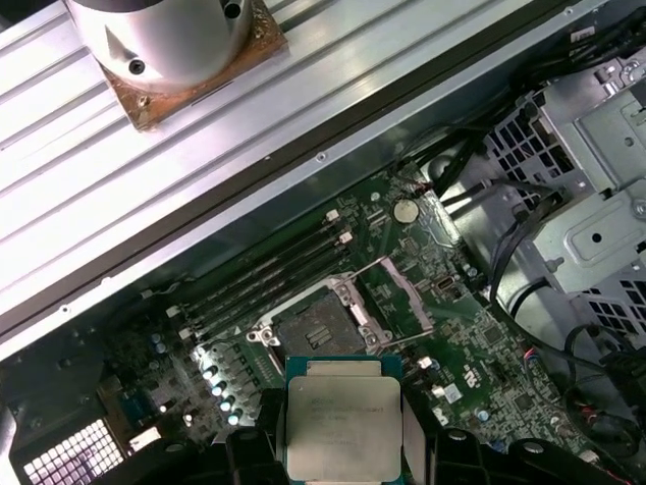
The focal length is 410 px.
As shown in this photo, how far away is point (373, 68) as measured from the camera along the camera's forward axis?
36.6 cm

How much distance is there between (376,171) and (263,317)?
0.151m

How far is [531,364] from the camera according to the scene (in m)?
0.326

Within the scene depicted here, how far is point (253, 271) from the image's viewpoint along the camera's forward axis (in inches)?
13.02

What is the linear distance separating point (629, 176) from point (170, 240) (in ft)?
0.902

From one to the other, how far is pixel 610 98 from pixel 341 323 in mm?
240

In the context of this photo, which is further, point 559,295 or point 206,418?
point 559,295

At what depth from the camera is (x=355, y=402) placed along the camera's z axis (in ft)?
0.491

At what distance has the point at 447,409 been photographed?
1.059ft

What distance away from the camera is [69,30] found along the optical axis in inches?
14.66

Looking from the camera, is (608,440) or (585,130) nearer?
(585,130)

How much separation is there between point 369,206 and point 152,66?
0.213m

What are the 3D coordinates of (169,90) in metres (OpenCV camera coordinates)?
(-0.135, -0.134, 0.353)

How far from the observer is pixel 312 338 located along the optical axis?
32.5 centimetres

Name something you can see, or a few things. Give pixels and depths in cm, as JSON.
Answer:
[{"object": "chip", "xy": [342, 426], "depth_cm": 14.9}]

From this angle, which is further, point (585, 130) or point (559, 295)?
point (559, 295)

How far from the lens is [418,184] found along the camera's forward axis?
32.7 cm

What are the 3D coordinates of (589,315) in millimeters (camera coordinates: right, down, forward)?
(228, 62, 343)
